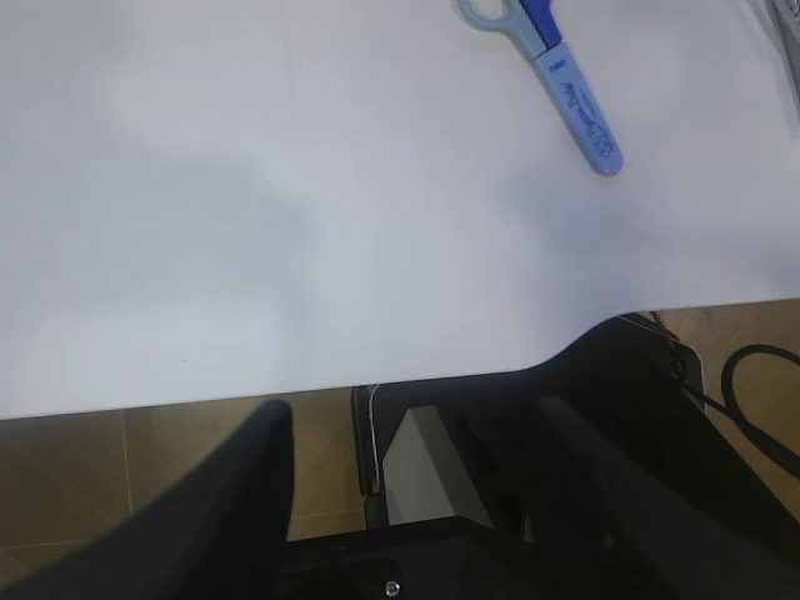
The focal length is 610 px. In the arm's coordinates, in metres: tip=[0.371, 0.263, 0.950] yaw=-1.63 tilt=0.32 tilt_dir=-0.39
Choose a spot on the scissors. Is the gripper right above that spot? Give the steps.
Scissors: pixel (526, 21)
Where the gripper would land: (366, 320)
Gap right in the picture ≈ 0.077 m
Gap up in the picture ≈ 0.145 m
Picture right, in the arm's axes = (cos(yaw), sin(yaw)) = (cos(-1.63), sin(-1.63)) = (-0.059, -0.998)
Picture up, in the arm's axes = (-sin(yaw), cos(yaw)) = (0.998, -0.059)
Move = gap right × picture right + gap up × picture up = 0.077 × (-0.059, -0.998) + 0.145 × (0.998, -0.059) = (0.140, -0.085) m
Goal = tip + move = (0.371, 0.263) + (0.140, -0.085) = (0.511, 0.178) m
Length of the move = √(0.140² + (-0.085)²) = 0.164 m
Lined up (within 0.02 m)? 0.164 ≥ 0.02, so no
